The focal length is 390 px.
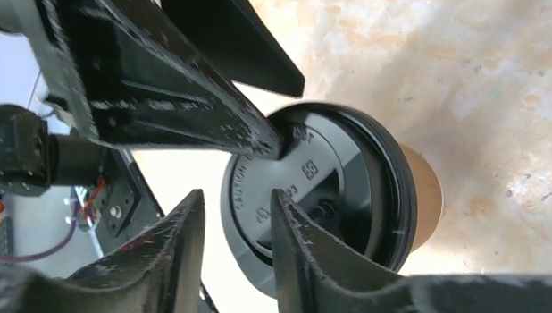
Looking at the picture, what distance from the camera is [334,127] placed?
0.15 meters

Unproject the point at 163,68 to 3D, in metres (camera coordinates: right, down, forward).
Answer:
(-0.043, -0.034, 0.144)

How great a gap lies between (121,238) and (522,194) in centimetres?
38.5

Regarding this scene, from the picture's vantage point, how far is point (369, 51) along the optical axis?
0.835 feet

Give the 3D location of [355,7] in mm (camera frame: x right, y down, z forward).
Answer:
(54, -101, 263)

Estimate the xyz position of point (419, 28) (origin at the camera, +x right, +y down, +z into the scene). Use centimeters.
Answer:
(8.5, -7.7, 23.4)

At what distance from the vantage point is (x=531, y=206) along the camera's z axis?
0.20 m

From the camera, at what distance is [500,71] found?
20.6 centimetres

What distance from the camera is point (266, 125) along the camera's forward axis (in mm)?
157

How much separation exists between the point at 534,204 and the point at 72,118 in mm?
217

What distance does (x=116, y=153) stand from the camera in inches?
17.96

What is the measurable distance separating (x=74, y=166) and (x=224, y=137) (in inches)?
13.41

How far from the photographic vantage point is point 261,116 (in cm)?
15.6

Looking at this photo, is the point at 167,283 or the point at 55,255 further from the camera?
the point at 55,255

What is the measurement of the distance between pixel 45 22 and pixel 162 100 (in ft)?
0.16

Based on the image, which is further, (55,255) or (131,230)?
(55,255)

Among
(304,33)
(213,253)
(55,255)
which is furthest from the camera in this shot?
(55,255)

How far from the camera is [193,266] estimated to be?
9.6cm

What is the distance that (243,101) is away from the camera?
0.15 m

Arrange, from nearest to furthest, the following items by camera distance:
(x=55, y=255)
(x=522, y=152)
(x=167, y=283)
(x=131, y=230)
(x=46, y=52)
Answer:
(x=167, y=283) < (x=46, y=52) < (x=522, y=152) < (x=131, y=230) < (x=55, y=255)

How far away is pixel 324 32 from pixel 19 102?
0.64 m

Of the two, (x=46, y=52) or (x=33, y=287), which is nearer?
(x=33, y=287)
